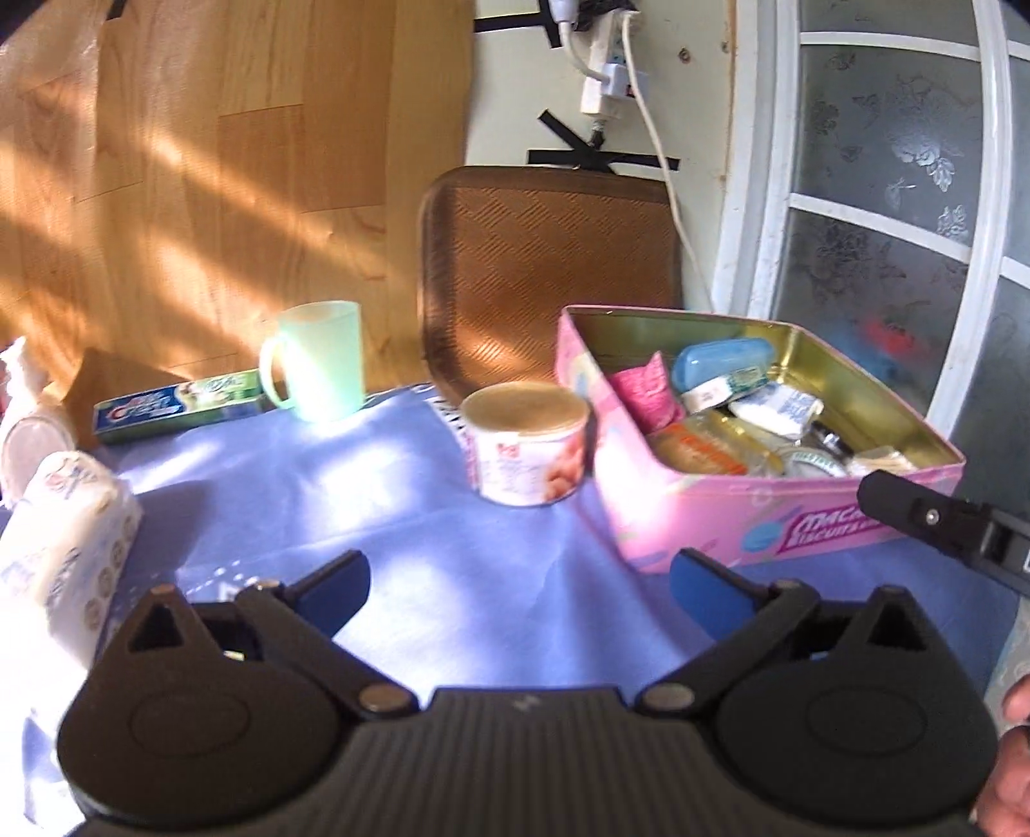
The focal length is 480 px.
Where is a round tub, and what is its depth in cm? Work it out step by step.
Position in the image: (528, 451)
Edges: (467, 443), (586, 443)
Span in the image = 586 - 467 = 119 px
Real span: about 7.7 cm
Depth = focal length * real span / span in the image = 480 * 7.7 / 119 = 31.1 cm
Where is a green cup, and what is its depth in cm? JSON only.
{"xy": [319, 367], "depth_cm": 39.5}
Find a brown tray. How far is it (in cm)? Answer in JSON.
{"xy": [548, 271], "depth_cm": 53.1}
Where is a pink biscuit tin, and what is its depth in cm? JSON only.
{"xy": [709, 516], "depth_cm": 24.1}
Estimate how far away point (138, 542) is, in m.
0.244
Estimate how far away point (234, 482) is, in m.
0.318
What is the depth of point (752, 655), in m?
0.065
